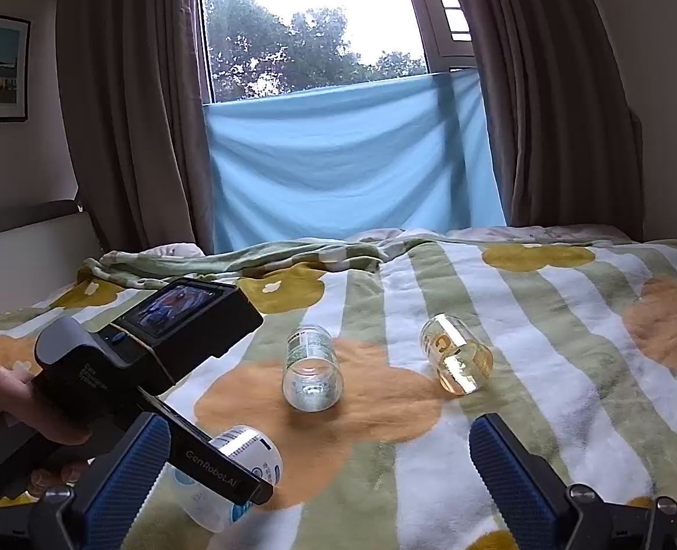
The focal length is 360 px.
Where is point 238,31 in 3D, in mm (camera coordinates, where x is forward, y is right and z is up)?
(1176, -379, 1009)

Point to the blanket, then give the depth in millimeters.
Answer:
[435, 491], 217 millimeters

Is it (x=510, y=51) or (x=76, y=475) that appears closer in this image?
(x=76, y=475)

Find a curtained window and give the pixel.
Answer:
(316, 34)

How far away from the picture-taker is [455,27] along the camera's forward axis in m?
1.098

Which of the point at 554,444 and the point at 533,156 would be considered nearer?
the point at 554,444

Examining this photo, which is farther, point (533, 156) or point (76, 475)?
point (533, 156)

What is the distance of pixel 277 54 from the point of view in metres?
1.206

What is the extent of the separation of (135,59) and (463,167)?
4.165ft

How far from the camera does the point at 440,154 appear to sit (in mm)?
1231

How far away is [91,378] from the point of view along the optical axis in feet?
0.392

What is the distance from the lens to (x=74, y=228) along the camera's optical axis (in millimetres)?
1062

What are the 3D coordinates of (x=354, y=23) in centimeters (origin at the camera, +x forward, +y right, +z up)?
(116.0, 7.9, 99.6)

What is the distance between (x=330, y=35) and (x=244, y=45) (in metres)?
0.336

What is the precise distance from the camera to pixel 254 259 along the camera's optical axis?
0.873 metres

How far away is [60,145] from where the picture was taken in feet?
3.570

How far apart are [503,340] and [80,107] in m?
1.588

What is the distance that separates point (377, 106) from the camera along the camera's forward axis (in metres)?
1.207

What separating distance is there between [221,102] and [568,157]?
129.0 cm
